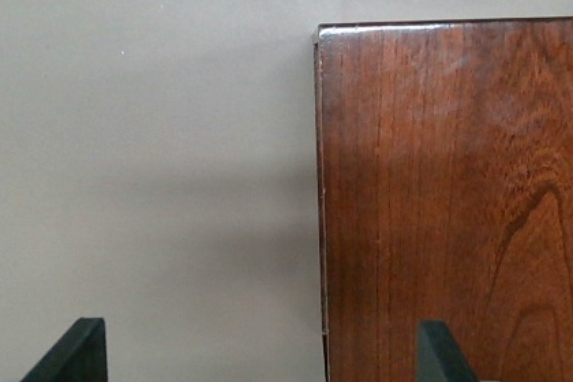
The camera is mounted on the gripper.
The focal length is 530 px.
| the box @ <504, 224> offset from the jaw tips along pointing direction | 0.203 m |
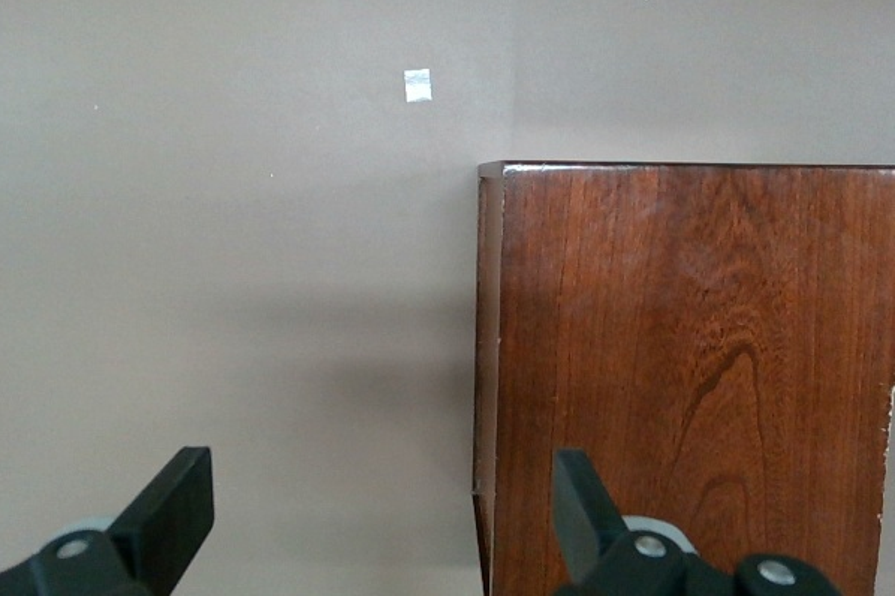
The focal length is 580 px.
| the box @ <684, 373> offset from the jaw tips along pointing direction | 0.202 m |
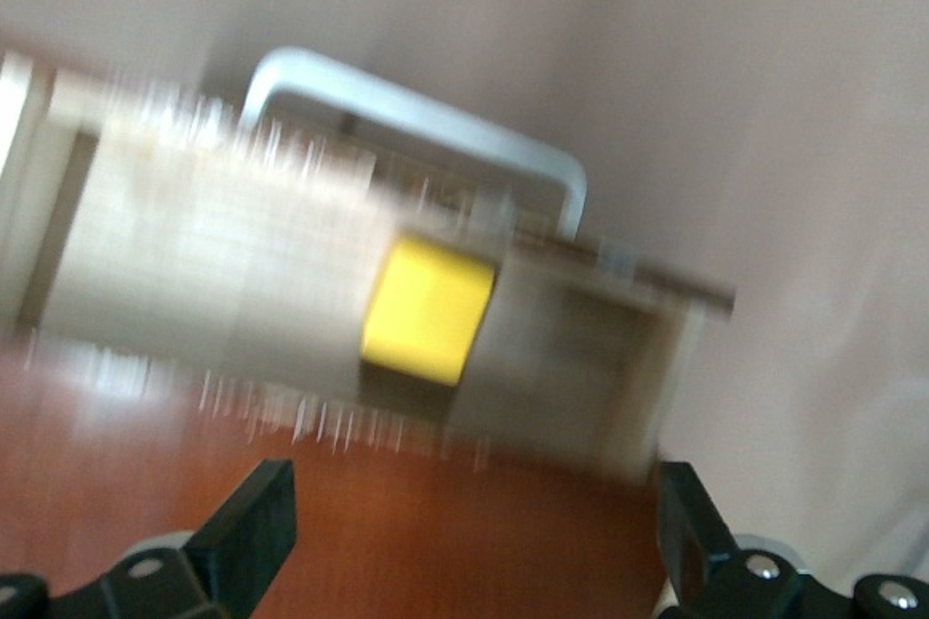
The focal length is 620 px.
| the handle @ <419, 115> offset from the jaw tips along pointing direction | 0.289 m |
